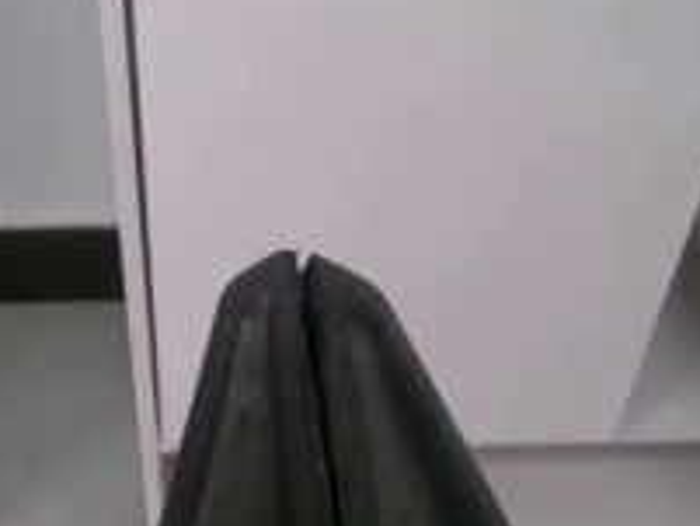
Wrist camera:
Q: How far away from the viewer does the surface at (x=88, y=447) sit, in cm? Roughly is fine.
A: Around 71cm.
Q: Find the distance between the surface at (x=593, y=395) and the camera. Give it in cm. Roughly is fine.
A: Approximately 55cm.
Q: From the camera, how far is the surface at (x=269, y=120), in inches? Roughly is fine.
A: Its depth is about 17in.
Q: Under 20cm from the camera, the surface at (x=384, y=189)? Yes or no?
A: no
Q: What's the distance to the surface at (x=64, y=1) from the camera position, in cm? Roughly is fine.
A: About 66cm from the camera.
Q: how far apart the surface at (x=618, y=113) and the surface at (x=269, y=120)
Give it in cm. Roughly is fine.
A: About 13cm, straight-line.
